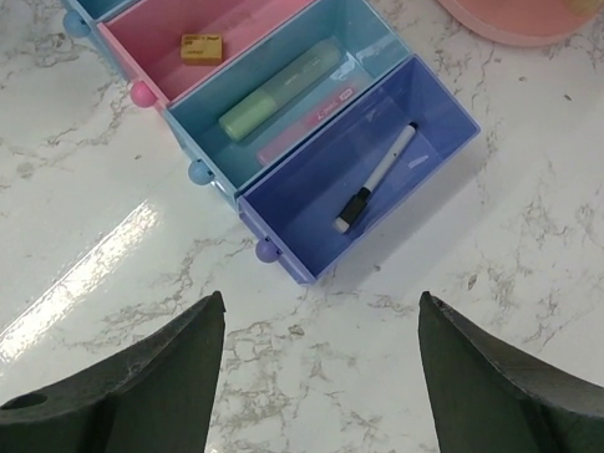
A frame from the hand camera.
**Question:** Checking: how far is the spot at pixel [508, 146] from my camera right now?
**Answer:** about 422 mm

**Question:** Checking: how far is the spot at pixel [172, 146] from my camera right now?
**Answer:** about 402 mm

**Question:** Checking: how far is the spot at pixel [583, 407] from my camera right now?
**Answer:** about 63 mm

**Question:** Checking: how far is the spot at pixel [400, 19] from my camera right now?
**Answer:** about 437 mm

**Question:** Checking: how far is the spot at pixel [579, 365] from my camera right now?
**Answer:** about 391 mm

**Question:** Checking: how far is the spot at pixel [426, 40] from my camera right now?
**Answer:** about 435 mm

**Question:** Tell me how far into the scene the spot at pixel [209, 176] sits, measured from the camera.
**Answer:** about 359 mm

**Question:** Measure how far the spot at pixel [508, 146] and the spot at pixel [400, 19] are from each other.
**Answer:** about 149 mm

